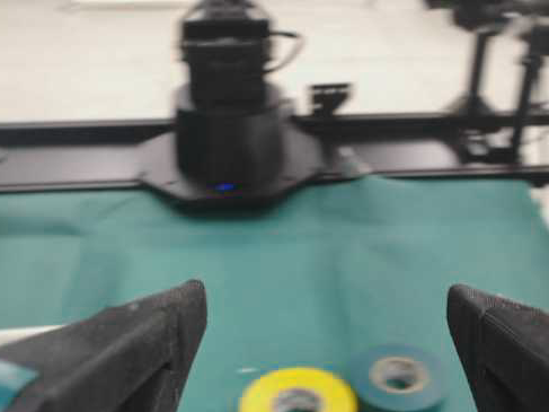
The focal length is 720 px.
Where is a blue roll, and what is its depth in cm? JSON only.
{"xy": [398, 380], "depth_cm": 52.9}
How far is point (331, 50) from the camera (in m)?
3.557
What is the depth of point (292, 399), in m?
0.507
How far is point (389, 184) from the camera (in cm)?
79.6
